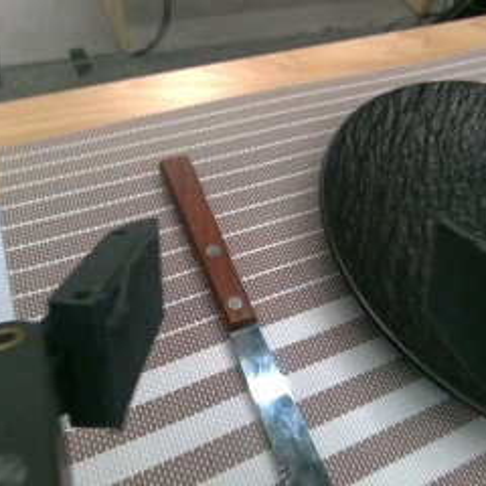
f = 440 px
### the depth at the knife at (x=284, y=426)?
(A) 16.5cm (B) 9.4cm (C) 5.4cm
(A)

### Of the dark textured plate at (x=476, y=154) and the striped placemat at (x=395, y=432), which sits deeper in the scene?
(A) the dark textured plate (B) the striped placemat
(A)

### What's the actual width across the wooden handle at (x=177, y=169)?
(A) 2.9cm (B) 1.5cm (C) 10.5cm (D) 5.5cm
(B)

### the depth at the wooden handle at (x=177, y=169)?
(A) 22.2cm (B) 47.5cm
(A)

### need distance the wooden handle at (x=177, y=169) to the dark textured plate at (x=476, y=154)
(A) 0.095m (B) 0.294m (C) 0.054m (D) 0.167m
(D)

